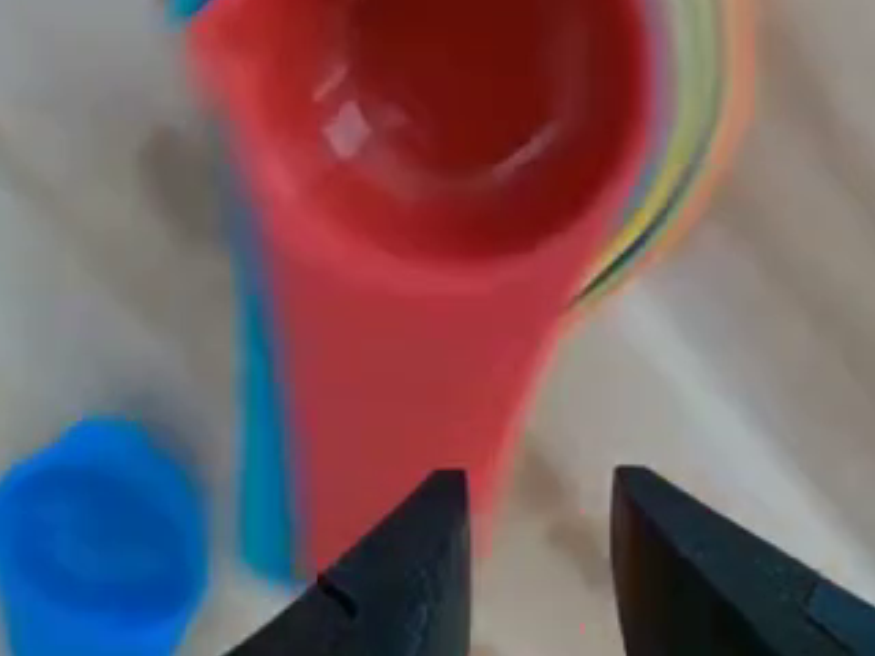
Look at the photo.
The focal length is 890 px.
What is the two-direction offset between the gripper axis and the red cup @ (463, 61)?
left 1.1 cm, up 4.9 cm

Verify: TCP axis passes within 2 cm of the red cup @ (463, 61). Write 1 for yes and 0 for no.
0

